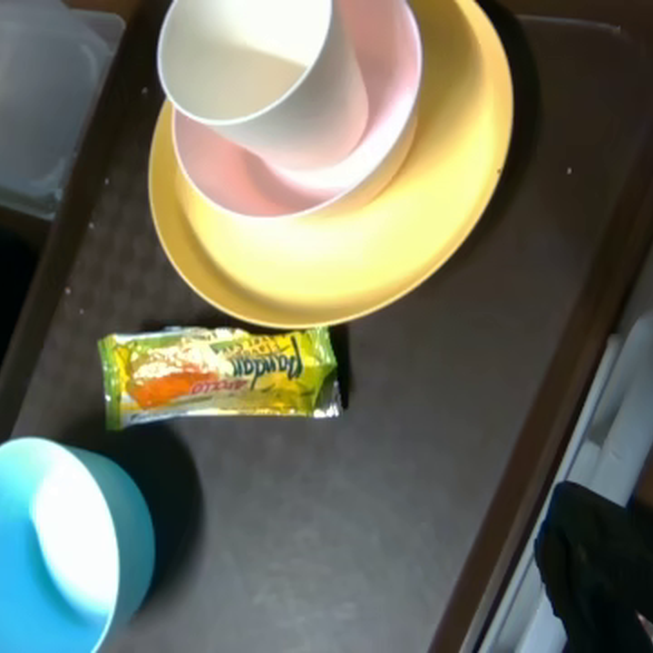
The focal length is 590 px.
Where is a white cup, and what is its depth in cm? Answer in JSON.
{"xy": [256, 55], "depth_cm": 23.0}
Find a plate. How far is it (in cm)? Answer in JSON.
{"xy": [309, 271], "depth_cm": 29.3}
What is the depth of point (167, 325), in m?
0.332
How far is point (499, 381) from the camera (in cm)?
24.6
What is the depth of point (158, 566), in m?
0.317
